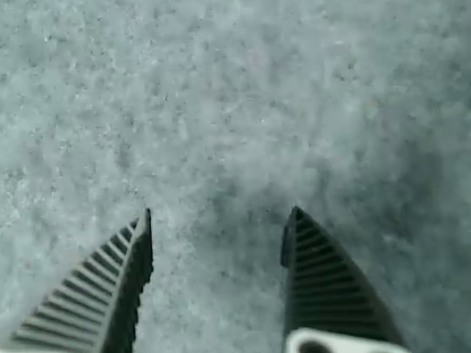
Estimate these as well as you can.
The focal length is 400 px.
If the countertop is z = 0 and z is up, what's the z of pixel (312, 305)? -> 2 inches
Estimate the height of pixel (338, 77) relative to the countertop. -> 0 inches
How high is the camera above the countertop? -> 6 inches
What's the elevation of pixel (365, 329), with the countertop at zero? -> 2 inches
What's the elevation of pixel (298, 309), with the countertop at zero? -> 2 inches
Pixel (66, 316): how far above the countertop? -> 3 inches
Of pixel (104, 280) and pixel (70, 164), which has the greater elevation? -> pixel (104, 280)
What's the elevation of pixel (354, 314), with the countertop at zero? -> 2 inches
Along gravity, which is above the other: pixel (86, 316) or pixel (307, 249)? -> pixel (86, 316)
